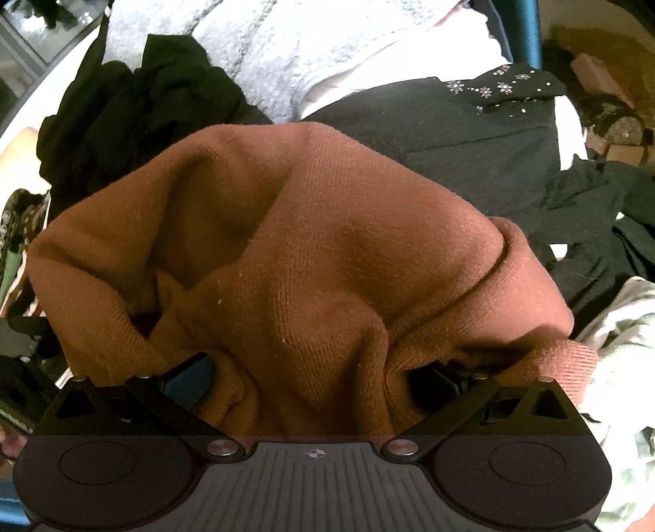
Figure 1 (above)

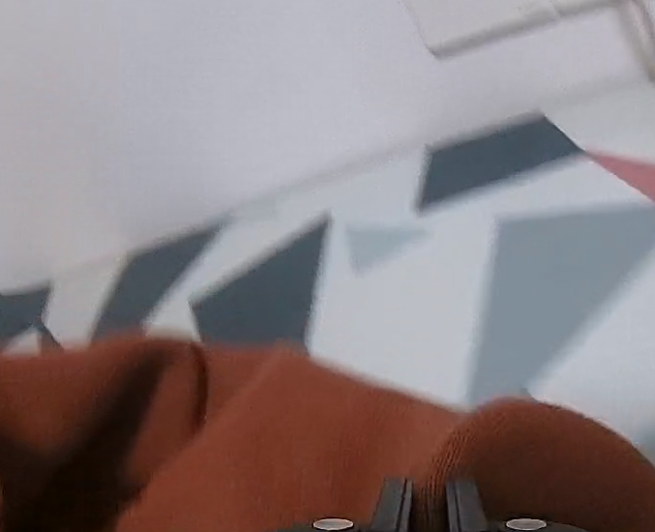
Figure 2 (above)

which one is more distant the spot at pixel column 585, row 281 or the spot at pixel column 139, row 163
The spot at pixel column 139, row 163
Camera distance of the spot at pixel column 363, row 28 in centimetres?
About 44.2cm
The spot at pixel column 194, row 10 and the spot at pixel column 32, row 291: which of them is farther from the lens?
The spot at pixel column 32, row 291
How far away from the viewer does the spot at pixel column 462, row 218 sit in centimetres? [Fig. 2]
About 39.8cm
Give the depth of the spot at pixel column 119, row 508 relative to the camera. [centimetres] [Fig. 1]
About 3.3cm
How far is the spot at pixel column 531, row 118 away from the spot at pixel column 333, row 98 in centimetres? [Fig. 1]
About 15.3cm
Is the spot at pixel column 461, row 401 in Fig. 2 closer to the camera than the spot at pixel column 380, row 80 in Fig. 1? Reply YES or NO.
NO
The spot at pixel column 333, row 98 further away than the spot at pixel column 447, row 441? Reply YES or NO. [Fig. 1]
YES
